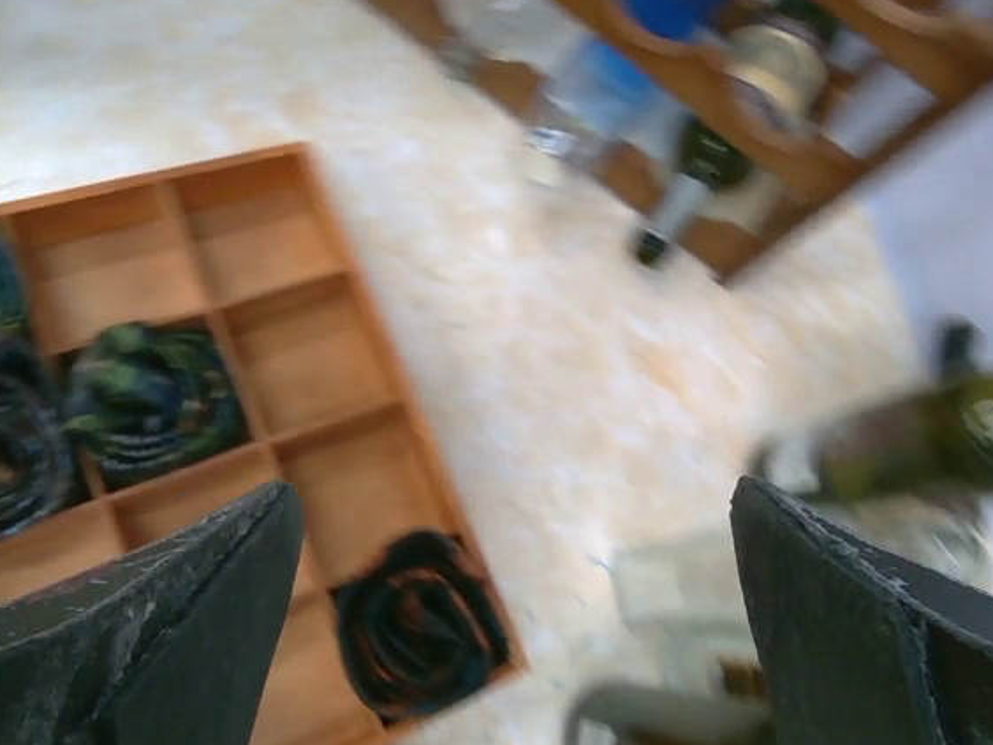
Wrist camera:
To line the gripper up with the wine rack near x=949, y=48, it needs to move 8.3in to the right.
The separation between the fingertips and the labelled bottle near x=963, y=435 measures 12.9in.
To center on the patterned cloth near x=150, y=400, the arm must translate left.
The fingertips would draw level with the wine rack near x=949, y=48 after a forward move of 11.4in.
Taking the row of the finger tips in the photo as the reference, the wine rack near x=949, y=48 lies above it.
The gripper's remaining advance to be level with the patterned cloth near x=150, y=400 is 6.5in.
